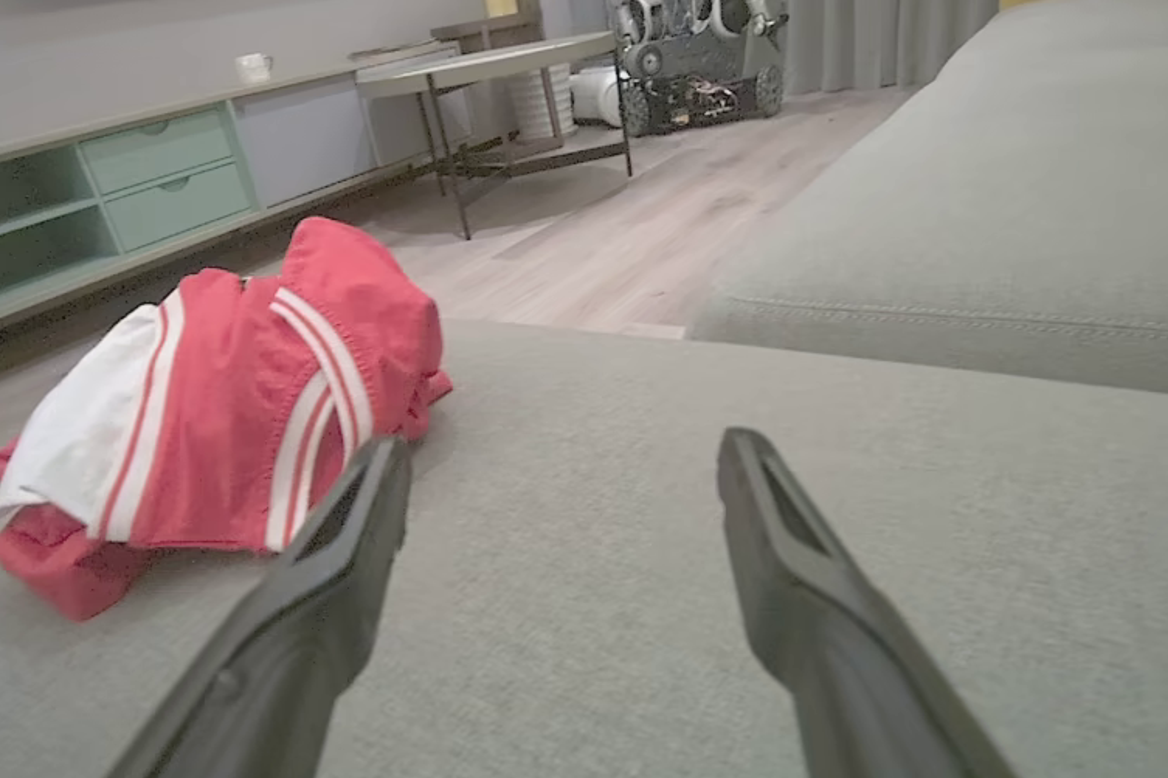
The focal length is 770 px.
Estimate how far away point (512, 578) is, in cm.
28.2
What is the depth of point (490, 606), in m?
0.27
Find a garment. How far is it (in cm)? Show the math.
Pixel: (183, 448)
Edge pixels: (21, 579), (402, 272)
Size in the image = √((402 − 21)² + (579 − 272)²) = 489 px
Real size ≈ 21.3 cm
Distance from the camera = focal length × real size ÷ size in the image = 770 × 21.3 ÷ 489 = 33.5 cm
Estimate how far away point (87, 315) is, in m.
2.20
